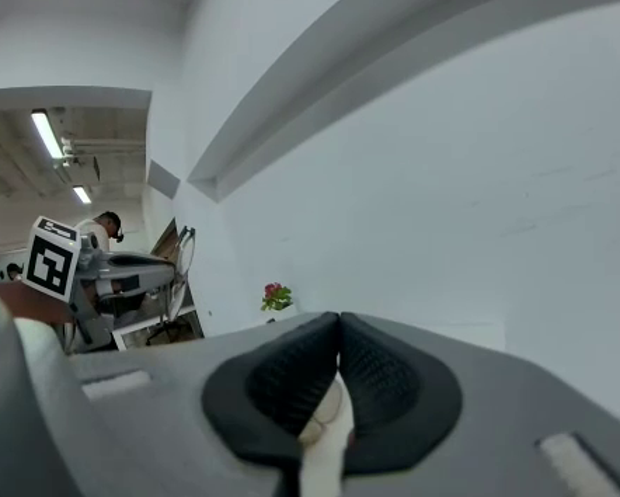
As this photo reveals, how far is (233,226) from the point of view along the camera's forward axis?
44.25 inches

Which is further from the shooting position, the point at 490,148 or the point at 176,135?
the point at 176,135

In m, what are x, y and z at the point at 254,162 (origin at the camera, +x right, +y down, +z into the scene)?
(-0.247, -0.363, 0.857)

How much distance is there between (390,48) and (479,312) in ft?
2.18

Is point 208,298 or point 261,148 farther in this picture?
point 208,298

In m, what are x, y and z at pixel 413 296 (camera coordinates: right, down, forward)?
(0.250, 0.127, 0.489)

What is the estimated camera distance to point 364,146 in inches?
19.03

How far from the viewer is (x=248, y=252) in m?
1.05

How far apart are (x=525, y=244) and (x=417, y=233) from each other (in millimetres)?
230

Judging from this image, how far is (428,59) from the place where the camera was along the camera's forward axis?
11.94 inches

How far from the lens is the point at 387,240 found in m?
0.50

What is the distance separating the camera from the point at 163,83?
1017 mm

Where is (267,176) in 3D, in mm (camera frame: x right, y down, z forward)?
(-176, -283, 810)

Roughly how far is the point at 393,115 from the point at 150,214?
4.64m

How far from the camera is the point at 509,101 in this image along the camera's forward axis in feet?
0.75

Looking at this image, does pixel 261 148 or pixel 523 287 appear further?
pixel 261 148

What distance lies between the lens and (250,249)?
3.383 feet

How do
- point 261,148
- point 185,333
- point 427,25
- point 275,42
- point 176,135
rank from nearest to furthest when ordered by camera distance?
point 427,25 < point 275,42 < point 261,148 < point 176,135 < point 185,333

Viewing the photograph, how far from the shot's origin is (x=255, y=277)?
3.460 feet

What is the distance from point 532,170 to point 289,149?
68.7cm

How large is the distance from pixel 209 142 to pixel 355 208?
2.212 ft

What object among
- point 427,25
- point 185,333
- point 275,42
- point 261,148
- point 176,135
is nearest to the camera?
point 427,25

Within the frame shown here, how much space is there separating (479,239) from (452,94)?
1.018 ft
